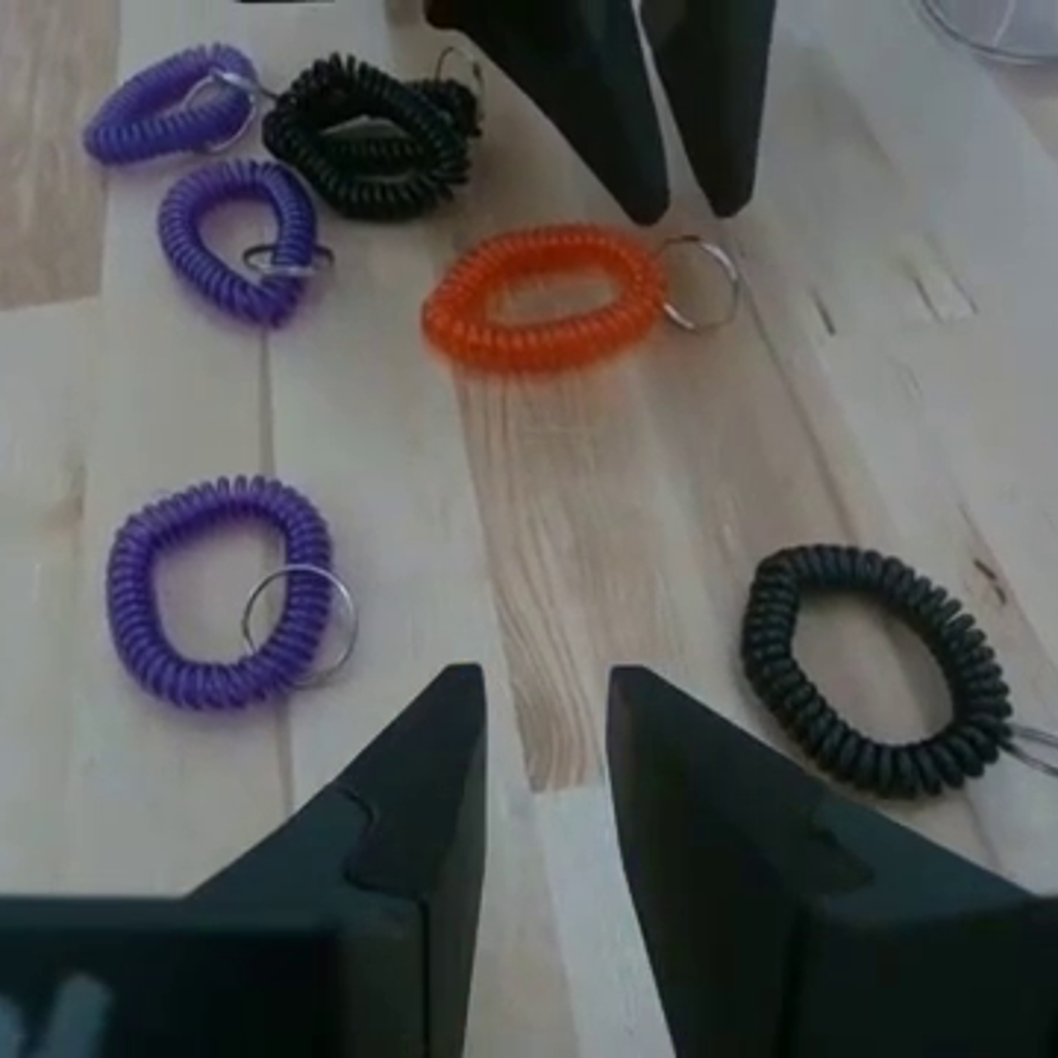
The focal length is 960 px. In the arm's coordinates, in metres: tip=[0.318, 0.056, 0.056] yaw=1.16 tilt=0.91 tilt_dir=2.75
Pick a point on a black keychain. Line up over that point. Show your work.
Black keychain: at (871, 674)
Going straight down, the gripper lands at: (532, 850)
Gap right in the image ≈ 0.068 m
Gap up in the image ≈ 0.033 m
Image right, in the arm's axes = (cos(yaw), sin(yaw)) = (cos(1.16), sin(1.16)) = (0.399, 0.917)
Image up, in the arm's axes = (-sin(yaw), cos(yaw)) = (-0.917, 0.399)
Move = gap right × image right + gap up × image up = 0.068 × (0.399, 0.917) + 0.033 × (-0.917, 0.399) = (-0.003, 0.076) m
Goal = tip + move = (0.318, 0.056) + (-0.003, 0.076) = (0.315, 0.132) m
Length of the move = √((-0.003)² + 0.076²) = 0.076 m
Lined up before moving (within 0.02 m)? 0.076 ≥ 0.02, so no
